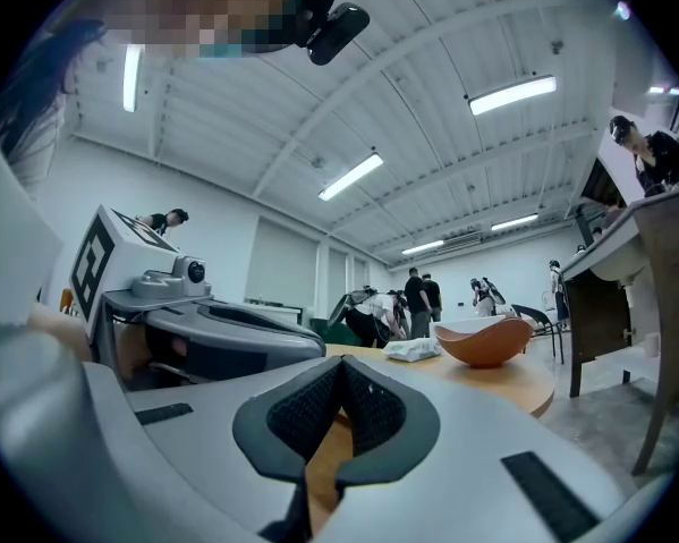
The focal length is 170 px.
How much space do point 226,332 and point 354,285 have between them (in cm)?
448.0

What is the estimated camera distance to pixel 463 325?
129.0 centimetres

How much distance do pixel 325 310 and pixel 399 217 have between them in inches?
103.11

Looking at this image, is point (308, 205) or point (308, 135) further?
point (308, 205)

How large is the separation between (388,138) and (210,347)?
269.7 cm

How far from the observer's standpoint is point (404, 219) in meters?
3.63

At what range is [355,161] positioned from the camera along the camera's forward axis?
2.30 metres

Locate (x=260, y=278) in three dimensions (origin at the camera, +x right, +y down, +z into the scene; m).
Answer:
(-1.391, 0.117, 2.851)

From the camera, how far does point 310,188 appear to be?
2.85 meters

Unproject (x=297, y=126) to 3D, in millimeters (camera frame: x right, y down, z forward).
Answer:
(-538, -1846, 1775)

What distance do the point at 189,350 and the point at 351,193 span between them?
3280 millimetres

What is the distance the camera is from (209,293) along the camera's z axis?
5.15 inches

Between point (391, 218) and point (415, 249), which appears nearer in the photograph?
point (391, 218)

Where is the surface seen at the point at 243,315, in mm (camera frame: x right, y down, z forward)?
(-81, 37, 131)

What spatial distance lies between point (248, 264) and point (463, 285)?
5.06m

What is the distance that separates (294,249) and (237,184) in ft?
5.39

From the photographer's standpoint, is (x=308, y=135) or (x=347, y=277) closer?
(x=308, y=135)

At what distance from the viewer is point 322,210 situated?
3.43 metres

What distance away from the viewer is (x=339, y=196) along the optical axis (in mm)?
3057

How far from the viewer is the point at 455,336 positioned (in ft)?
1.27

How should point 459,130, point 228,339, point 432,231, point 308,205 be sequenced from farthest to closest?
point 432,231, point 308,205, point 459,130, point 228,339

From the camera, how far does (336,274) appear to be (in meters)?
4.23

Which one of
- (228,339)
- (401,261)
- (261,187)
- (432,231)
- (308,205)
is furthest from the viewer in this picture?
(401,261)
